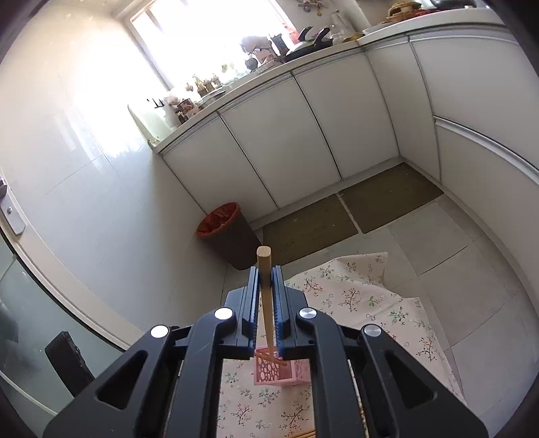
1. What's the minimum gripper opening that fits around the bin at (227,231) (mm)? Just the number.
215
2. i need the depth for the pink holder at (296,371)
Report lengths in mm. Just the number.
283
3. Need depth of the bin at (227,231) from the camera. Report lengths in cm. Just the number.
95
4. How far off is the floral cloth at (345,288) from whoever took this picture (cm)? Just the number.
43
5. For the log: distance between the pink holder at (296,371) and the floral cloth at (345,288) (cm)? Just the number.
22
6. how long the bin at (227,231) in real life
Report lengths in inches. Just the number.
14
